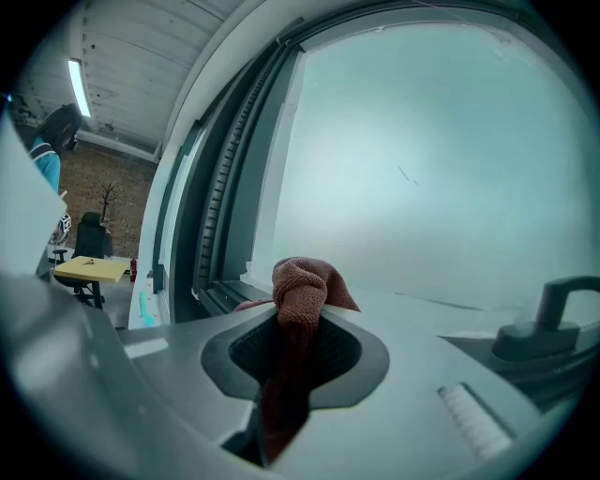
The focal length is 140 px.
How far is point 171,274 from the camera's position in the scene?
0.200 m

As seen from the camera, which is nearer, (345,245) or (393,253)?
(393,253)

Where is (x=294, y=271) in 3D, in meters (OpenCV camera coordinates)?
(-0.004, 0.024, 0.096)

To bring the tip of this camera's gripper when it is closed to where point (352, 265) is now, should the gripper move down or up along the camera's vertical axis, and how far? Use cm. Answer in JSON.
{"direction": "up", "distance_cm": 2.2}

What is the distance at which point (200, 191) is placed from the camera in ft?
0.653

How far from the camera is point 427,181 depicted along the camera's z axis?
0.360ft

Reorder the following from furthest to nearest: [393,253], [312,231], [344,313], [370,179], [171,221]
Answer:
[171,221]
[312,231]
[370,179]
[393,253]
[344,313]

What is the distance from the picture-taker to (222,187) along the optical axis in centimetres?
20.0

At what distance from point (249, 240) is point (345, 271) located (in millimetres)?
167

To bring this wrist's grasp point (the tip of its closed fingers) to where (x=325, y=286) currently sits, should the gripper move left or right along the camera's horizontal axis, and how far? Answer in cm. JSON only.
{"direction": "right", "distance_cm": 2.5}

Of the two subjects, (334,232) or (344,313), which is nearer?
(344,313)

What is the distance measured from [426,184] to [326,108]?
0.209 m

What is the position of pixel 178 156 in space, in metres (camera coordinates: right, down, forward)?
(-1.535, -1.017, 1.312)

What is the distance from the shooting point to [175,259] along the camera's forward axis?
179mm

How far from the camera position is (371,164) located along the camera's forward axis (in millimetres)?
146

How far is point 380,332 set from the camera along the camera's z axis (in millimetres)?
63

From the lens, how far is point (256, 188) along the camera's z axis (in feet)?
0.791

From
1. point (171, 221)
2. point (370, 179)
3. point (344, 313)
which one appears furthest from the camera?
point (171, 221)

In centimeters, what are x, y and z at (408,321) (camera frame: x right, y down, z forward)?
(10.2, 8.0, 10.3)

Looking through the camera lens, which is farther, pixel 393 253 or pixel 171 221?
pixel 171 221

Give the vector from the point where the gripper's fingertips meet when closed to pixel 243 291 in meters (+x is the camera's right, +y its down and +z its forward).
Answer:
(-0.072, 0.022, 0.075)

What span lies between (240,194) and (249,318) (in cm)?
19.5

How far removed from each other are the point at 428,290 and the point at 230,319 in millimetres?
160

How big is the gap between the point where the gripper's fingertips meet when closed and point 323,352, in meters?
0.044

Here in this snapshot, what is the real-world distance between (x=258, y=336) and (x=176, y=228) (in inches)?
9.67

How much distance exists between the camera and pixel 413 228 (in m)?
0.115

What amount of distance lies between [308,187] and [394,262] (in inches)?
5.63
